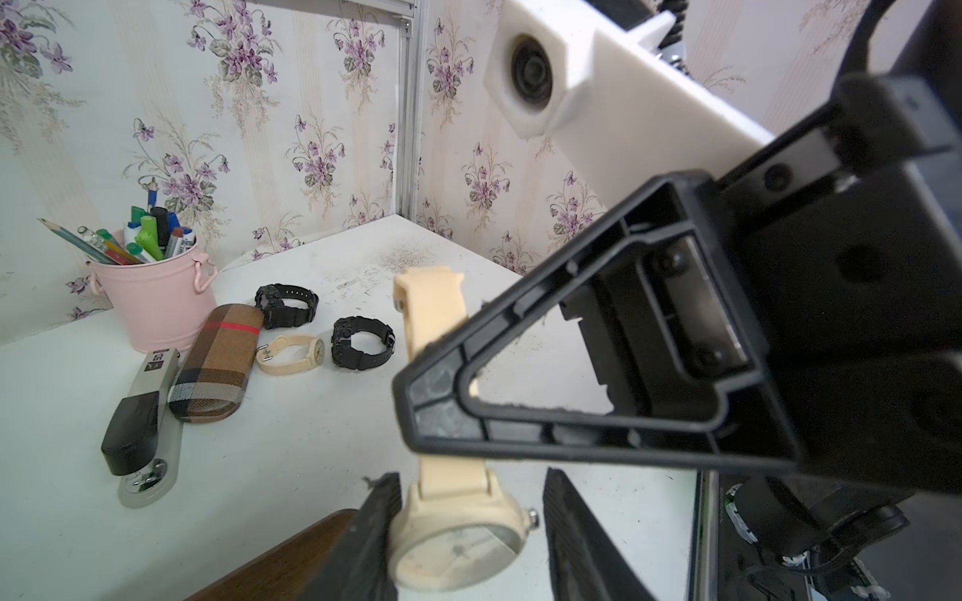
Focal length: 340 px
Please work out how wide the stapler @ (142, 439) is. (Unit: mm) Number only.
61
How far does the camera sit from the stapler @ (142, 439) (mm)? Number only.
268
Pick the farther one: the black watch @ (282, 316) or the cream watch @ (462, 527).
black watch
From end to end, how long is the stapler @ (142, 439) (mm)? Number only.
141
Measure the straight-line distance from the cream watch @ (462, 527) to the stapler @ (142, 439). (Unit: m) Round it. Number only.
0.34
